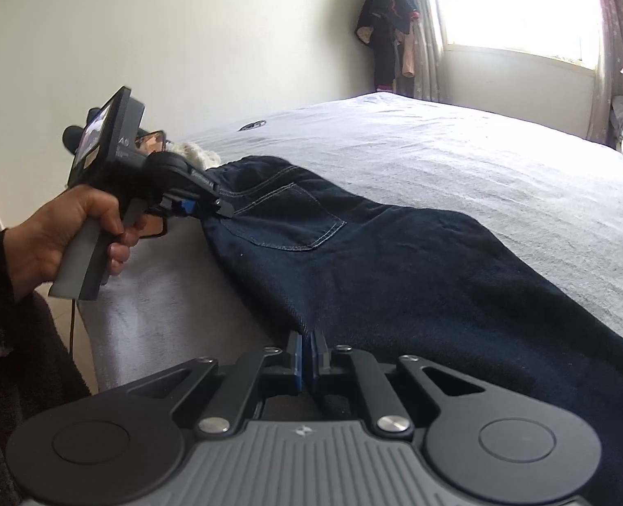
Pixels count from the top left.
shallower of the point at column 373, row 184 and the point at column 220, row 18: the point at column 373, row 184
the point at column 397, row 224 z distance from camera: 0.279 m
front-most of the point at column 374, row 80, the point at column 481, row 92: the point at column 481, row 92
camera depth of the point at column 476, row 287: 0.200 m
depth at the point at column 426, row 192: 0.405 m
